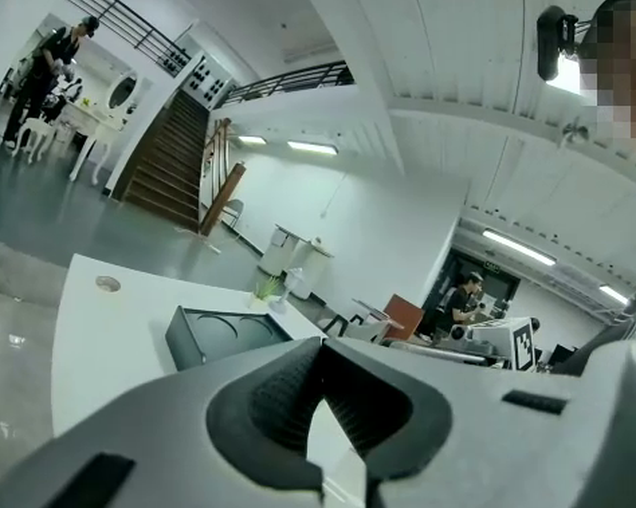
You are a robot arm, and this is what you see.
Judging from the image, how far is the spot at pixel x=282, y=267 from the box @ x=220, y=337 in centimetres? 291 cm
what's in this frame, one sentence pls A tilted wide-angle view past a dark gripper shows a white table with a grey tray-like box on it, in a bright white room with a staircase and people working in the background.
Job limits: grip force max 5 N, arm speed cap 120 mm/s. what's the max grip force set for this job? The max grip force is 5 N.
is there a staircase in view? Yes, there is.
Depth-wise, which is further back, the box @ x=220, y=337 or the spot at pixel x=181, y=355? the box @ x=220, y=337
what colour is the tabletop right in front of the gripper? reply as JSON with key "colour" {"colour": "white"}
